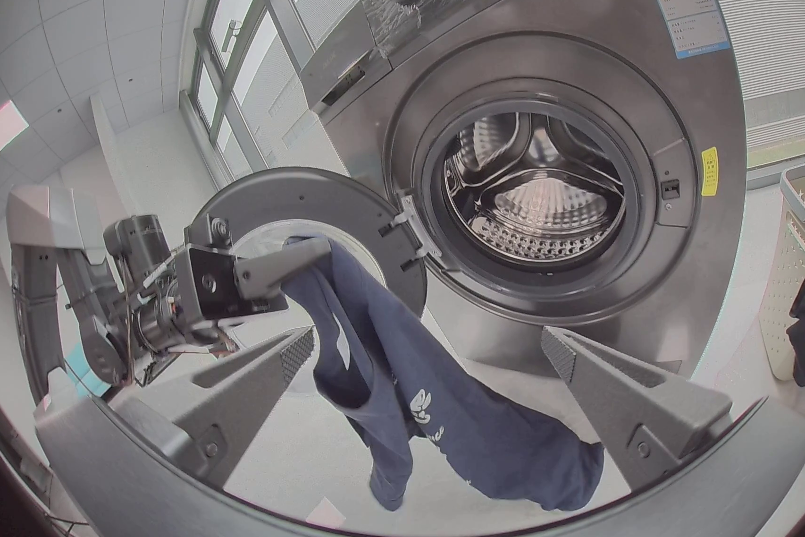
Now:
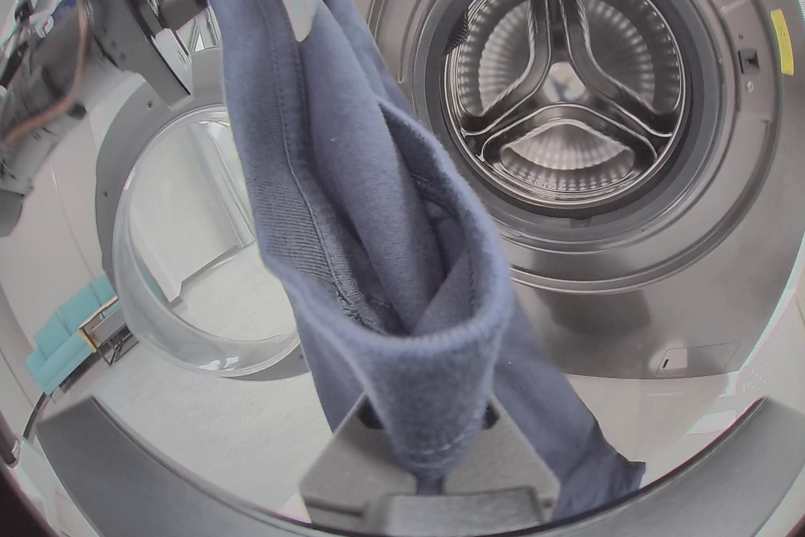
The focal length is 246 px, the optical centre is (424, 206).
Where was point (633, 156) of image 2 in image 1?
[605, 202]
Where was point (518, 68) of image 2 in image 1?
[506, 136]
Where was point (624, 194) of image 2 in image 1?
[580, 257]
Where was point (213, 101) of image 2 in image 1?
[280, 221]
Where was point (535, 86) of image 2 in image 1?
[521, 152]
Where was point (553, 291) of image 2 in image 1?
[532, 323]
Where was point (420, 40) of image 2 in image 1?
[426, 167]
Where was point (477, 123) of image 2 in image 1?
[475, 177]
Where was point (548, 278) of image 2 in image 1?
[528, 315]
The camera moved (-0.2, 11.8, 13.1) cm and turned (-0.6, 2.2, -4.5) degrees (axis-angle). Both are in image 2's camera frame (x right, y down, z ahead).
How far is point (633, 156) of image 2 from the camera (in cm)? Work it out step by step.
Match in image 1: (605, 202)
Lens distortion: too large to triangulate
Estimated depth: about 39.7 cm
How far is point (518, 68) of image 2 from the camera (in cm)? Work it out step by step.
Match in image 1: (506, 136)
Lens distortion: too large to triangulate
Estimated depth: about 43.6 cm
